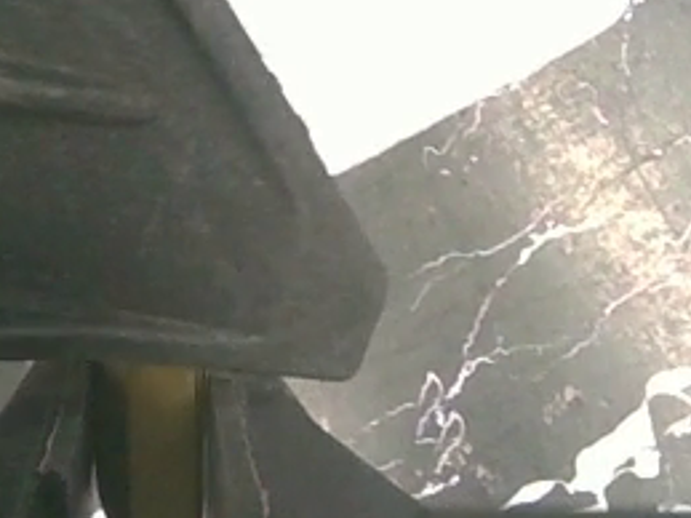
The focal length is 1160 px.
(1) I'd like the distance from the camera to point 220,174.
Solution: 0.102 metres.
(2) What's the 3D distance point 33,169 to point 353,439?
Solution: 0.267 metres.
(3) how far is it point 81,124 to point 118,257
Solution: 0.013 metres.
(4) Which is closer to the camera if you compare point 81,124 and point 406,36?
Solution: Point 81,124.
(5) Is point 518,364 less than 0.77 metres away from where the picture was taken?
Solution: Yes.
(6) What's the depth to point 118,257?
Solution: 0.102 metres.
(7) Distance of point 353,439 from the lens?
Solution: 0.354 metres.
(8) What is the depth value of point 33,169?
Solution: 0.096 metres.
